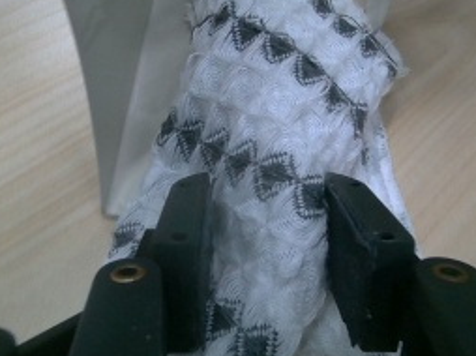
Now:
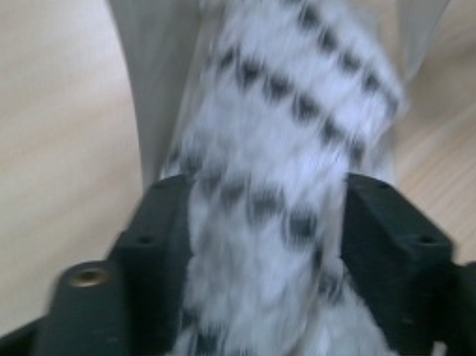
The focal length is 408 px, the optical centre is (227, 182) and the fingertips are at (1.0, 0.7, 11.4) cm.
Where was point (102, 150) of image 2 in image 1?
[49, 121]
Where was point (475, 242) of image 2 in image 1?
[447, 196]
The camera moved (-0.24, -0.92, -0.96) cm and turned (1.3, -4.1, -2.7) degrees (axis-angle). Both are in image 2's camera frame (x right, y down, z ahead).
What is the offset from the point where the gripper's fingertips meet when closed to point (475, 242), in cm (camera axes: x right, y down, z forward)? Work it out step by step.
Same point in image 1: (447, 196)
Lens distortion: small
With the camera's turn undone = (447, 196) rotated by (-1.3, 4.1, 2.7) degrees = (485, 218)
Shift in y = 218 − 242 = -24 px
Pixels from centre = 218 − 182 = 36 px
Depth = (focal length × move down − pixels from centre × move ahead) / shift = (408 × (-0.92) − 36 × (-0.96)) / (-24) = (-375.36 − (-34.56)) / (-24) = -340.8 / (-24) = 14.2 cm
Right of the camera = (x − centre x) × depth / focal length = (475 − 227) × 14.2 / 408 = 8.6 cm
Down from the camera = (y − centre y) × depth / focal length = (242 − 182) × 14.2 / 408 = 2.1 cm
Offset = (right, down, depth) − fingertips = (8.6, 2.1, 14.2) − (1.0, 0.7, 11.4) = (7.6, 1.4, 2.8) cm
Between the fingers? no
